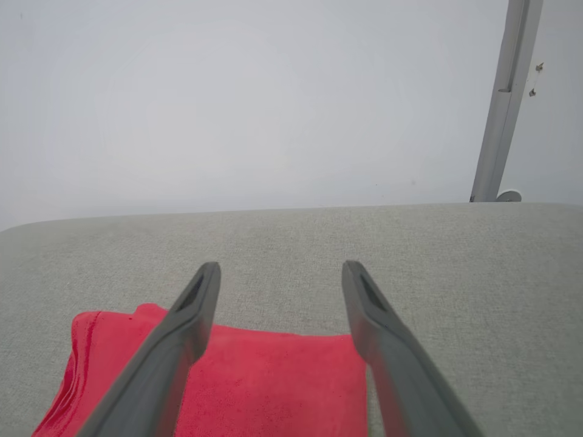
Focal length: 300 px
pixel column 171, row 29 distance from lens (m) = 0.500
pixel column 538, row 323 distance from lens (m) = 0.246
pixel column 123, row 304 distance from lens (m) = 0.318
pixel column 426, row 218 distance from lens (m) = 0.386
pixel column 80, row 403 distance from lens (m) = 0.199
pixel column 460, row 181 distance from lens (m) = 0.597
